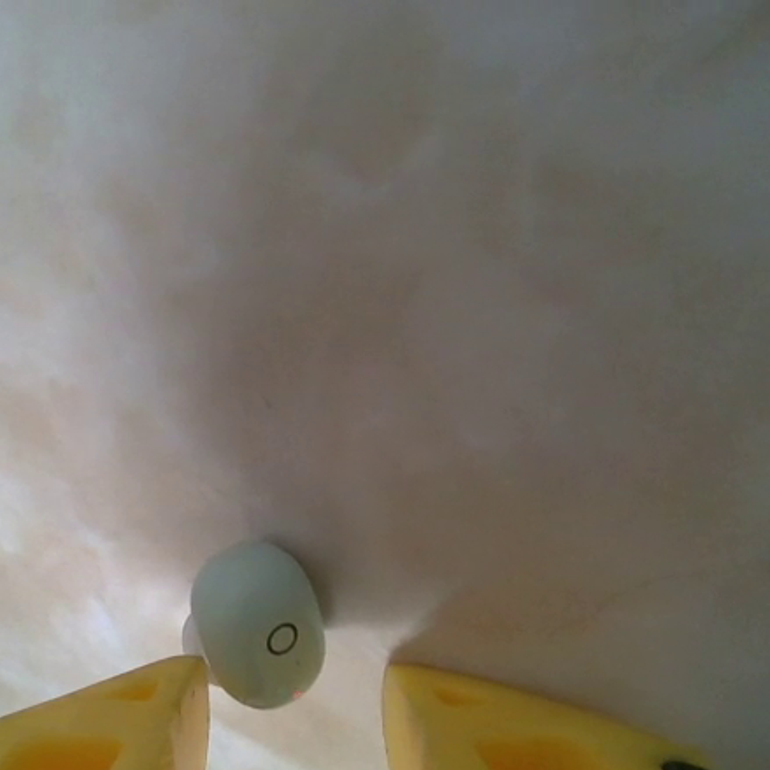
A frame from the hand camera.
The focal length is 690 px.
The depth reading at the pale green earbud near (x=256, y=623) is 8.3 cm.
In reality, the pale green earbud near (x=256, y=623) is 2.1 cm wide.
